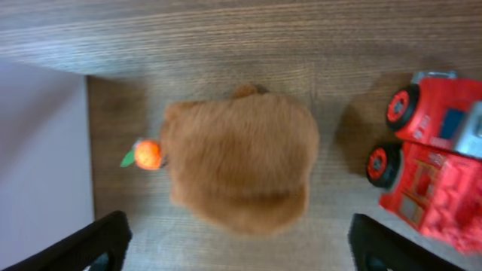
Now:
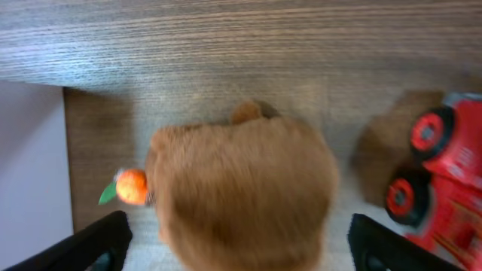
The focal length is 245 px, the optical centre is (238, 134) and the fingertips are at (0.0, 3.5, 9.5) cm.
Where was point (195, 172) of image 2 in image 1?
[202, 134]
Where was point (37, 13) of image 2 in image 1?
[63, 12]
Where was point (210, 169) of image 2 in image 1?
[214, 130]
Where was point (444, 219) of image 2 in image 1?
[410, 175]
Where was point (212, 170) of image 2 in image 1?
[215, 130]
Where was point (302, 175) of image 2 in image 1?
[288, 131]
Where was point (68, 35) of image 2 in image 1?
[90, 30]
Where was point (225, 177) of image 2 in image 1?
[226, 133]
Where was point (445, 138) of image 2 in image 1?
[412, 110]
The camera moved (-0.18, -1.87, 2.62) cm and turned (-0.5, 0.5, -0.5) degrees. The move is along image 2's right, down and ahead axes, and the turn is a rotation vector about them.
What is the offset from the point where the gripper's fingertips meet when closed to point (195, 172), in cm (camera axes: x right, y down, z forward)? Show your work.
Match in image 1: (202, 134)
Lens distortion: small
Corrected for the turn = (202, 134) rotated by (0.5, -0.5, 0.5) degrees = (200, 132)
Parallax in y = 132 - 172 = -40 px
Pixels from centre = 132 - 134 = -2 px
Depth = (focal length * move down - pixels from centre * move ahead) / parallax = (245 * (-1.87) - (-2) * 2.62) / (-40) = (-458.15 - (-5.24)) / (-40) = -452.91 / (-40) = 11.3 cm
Right of the camera = (x - centre x) * depth / focal length = (195 - 238) * 11.3 / 245 = -2.0 cm
Down from the camera = (y - centre y) * depth / focal length = (172 - 134) * 11.3 / 245 = 1.8 cm
From the fingertips = (right, down, depth) - fingertips = (-2.0, 1.8, 11.3) - (0.0, 3.5, 9.5) = (-2.0, -1.7, 1.8) cm
Between the fingers? no
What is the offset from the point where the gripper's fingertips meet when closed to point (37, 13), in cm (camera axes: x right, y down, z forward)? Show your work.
Match in image 1: (63, 12)
Lens distortion: small
Corrected for the turn = (63, 12) rotated by (0.5, -0.5, 0.5) degrees = (60, 7)
Parallax in x = 60 - 37 = 23 px
Pixels from centre = 60 - 238 = -178 px
Depth = (focal length * move right - pixels from centre * move ahead) / parallax = (245 * (-0.18) - (-178) * 2.62) / 23 = (-44.1 - (-466.36)) / 23 = 422.26 / 23 = 18.4 cm
Right of the camera ~ -15.3 cm
Down from the camera ~ -9.3 cm
From the fingertips = (right, down, depth) - fingertips = (-15.3, -9.3, 18.4) - (0.0, 3.5, 9.5) = (-15.3, -12.8, 8.9) cm
Between the fingers? no
